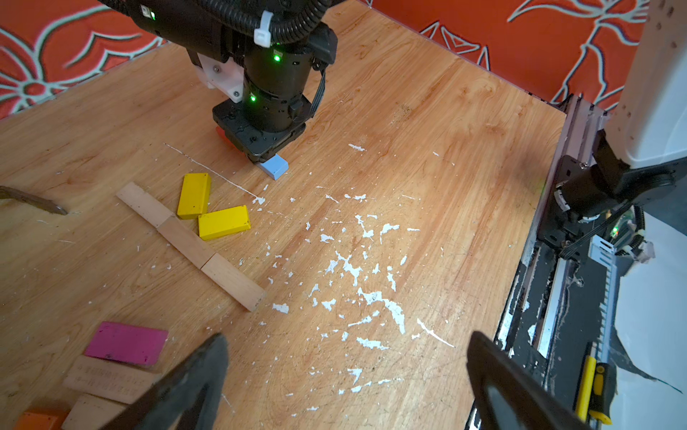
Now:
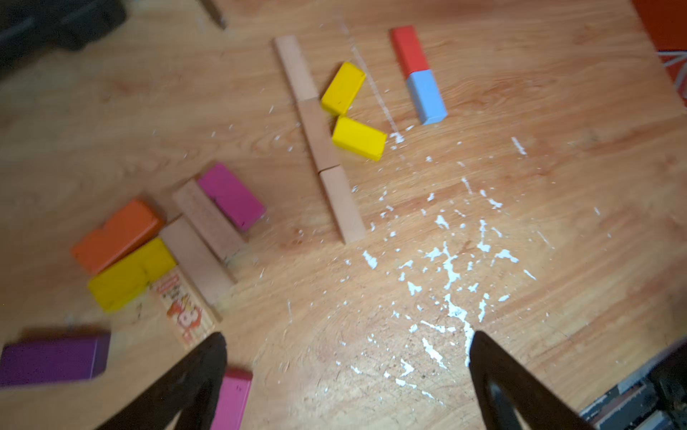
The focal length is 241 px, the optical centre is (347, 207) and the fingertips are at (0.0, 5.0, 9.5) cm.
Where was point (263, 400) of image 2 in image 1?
out of view
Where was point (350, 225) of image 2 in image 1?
[248, 294]
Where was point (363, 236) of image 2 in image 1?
[265, 294]
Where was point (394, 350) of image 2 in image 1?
[337, 366]
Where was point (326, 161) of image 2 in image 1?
[203, 257]
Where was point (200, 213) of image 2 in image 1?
[99, 379]
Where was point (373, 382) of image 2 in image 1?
[332, 407]
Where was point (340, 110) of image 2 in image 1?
[198, 212]
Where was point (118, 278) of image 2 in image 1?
out of view
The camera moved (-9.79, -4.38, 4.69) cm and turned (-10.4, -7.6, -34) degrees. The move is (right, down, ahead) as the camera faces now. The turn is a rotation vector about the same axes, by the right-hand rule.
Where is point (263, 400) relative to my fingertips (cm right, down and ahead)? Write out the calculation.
Match in image 1: out of view, so can't triangulate
Estimated depth ≈ 21.3 cm
Right of the camera ≈ -7.4 cm
Down from the camera ≈ 16.0 cm
Offset = (right, down, depth) - fingertips = (-7.4, 16.0, 21.3) - (0.0, 5.0, 9.5) = (-7.4, 11.0, 11.8) cm
If I closed now, would that point be between the fingertips? no
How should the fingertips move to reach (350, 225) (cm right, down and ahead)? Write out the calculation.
Match in image 1: (248, 294)
Lens distortion: small
With the camera's turn undone = (248, 294) rotated by (10.4, 7.6, 34) degrees = (267, 191)
Shift in x = 267 - 350 = -83 px
Pixels from centre = 267 - 347 = -80 px
Depth = (focal length * move right - pixels from centre * move ahead) / shift = (241 * (-9.79) - (-80) * 4.69) / (-83) = (-2359.39 - (-375.2)) / (-83) = -1984.19 / (-83) = 23.9 cm
Right of the camera = (x - centre x) * depth / focal length = (350 - 347) * 23.9 / 241 = 0.3 cm
Down from the camera = (y - centre y) * depth / focal length = (225 - 207) * 23.9 / 241 = 1.8 cm
Offset = (right, down, depth) - fingertips = (0.3, 1.8, 23.9) - (0.0, 5.0, 9.5) = (0.3, -3.2, 14.4) cm
If I closed now, would that point be between the fingertips? no
